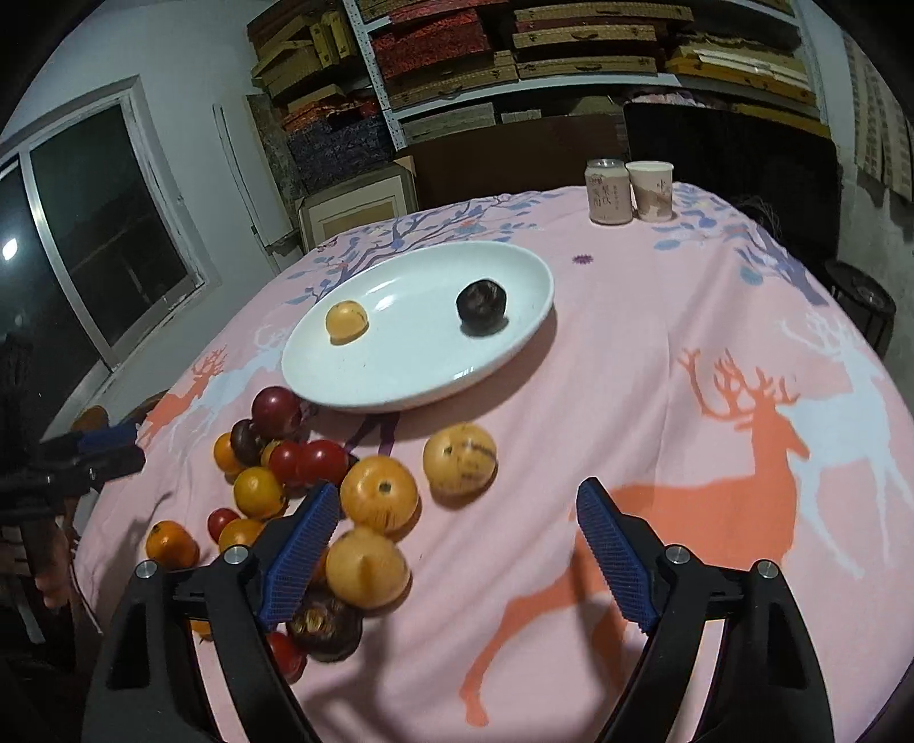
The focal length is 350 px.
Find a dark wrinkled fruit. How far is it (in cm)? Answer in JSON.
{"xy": [480, 303], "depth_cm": 28.0}
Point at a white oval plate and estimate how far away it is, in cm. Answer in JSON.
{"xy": [414, 357], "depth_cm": 29.4}
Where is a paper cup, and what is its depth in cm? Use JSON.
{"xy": [652, 176], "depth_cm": 36.2}
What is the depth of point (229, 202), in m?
1.162
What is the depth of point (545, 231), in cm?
45.1
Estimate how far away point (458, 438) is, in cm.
18.4
